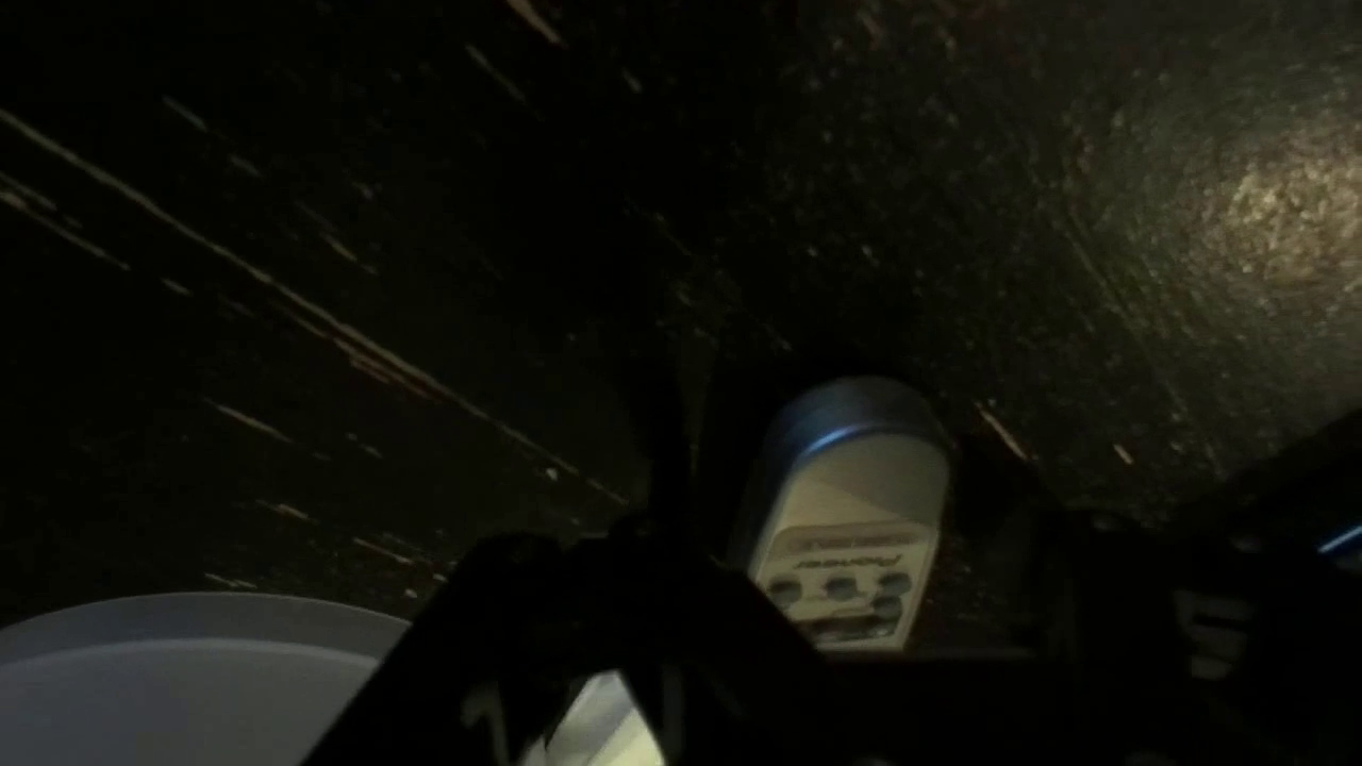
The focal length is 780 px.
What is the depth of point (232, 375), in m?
0.140
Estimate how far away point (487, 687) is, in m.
0.091
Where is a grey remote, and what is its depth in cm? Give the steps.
Pixel: (851, 500)
Opposite edges: (749, 479), (940, 539)
Size in pixels = √((940 − 749)² + (539 − 479)²) = 200 px
Real size ≈ 4.1 cm
Distance from the camera = focal length × real size ÷ size in pixels = 780 × 4.1 ÷ 200 = 16.0 cm
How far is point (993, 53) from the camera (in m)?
0.123
